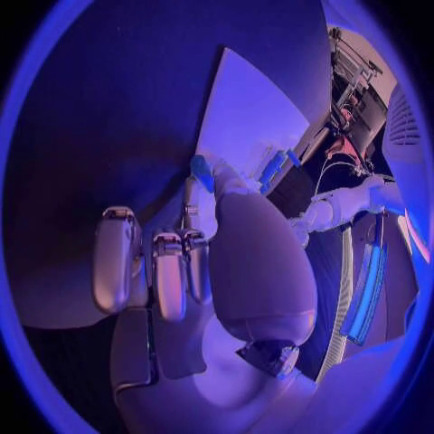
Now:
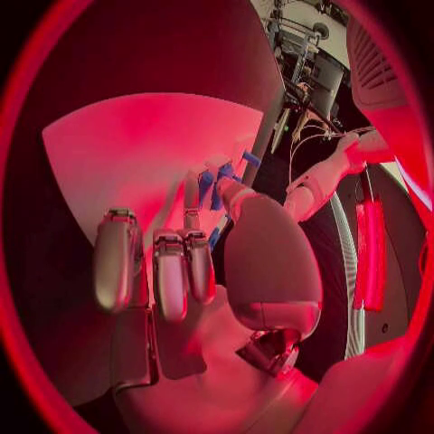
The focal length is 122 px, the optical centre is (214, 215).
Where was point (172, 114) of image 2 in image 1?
[271, 96]
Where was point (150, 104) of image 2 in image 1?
[267, 83]
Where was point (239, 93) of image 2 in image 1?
[302, 101]
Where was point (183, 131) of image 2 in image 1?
[269, 110]
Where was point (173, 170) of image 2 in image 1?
[254, 132]
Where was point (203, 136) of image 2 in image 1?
[275, 121]
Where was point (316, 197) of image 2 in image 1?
[334, 216]
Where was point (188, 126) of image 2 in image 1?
[273, 109]
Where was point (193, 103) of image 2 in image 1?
[281, 96]
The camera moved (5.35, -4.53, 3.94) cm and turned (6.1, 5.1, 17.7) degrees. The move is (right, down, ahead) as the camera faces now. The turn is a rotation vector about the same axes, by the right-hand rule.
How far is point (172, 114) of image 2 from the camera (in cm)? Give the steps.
Match in image 1: (271, 96)
Lens distortion: too large to triangulate
Estimated depth ≈ 8.0 cm
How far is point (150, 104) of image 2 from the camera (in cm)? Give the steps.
Match in image 1: (267, 83)
Lens distortion: too large to triangulate
Estimated depth ≈ 6.2 cm
